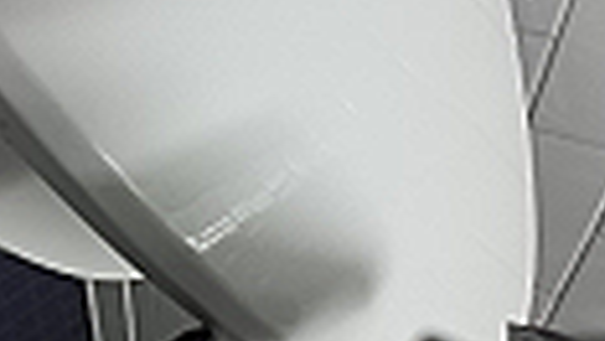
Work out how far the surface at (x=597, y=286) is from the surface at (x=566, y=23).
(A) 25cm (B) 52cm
A
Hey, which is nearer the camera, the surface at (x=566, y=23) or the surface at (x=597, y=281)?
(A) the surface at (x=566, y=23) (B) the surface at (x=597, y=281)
A
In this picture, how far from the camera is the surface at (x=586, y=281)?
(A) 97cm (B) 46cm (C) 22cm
B
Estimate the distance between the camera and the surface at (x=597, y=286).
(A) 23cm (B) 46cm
B
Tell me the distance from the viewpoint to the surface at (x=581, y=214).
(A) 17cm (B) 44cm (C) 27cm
B
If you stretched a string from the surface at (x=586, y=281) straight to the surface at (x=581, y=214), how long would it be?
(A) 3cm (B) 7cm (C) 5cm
B
